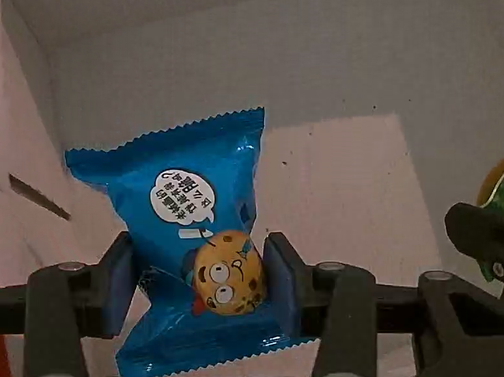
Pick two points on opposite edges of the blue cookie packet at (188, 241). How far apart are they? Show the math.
Real size ≈ 7.1 cm
Edge pixels: (163, 131), (217, 363)
Size in the image = √((217 − 163)² + (363 − 131)²) = 238 px
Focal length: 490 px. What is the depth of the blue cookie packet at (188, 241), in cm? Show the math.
Depth = focal length × real size / size in the image = 490 × 7.1 / 238 = 14.6 cm
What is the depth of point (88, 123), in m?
0.25
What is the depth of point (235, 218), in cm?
13.4
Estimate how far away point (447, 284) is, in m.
0.09
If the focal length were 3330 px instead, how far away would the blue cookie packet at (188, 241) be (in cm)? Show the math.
Depth = focal length × real size / size in the image = 3330 × 7.1 / 238 = 99.3 cm
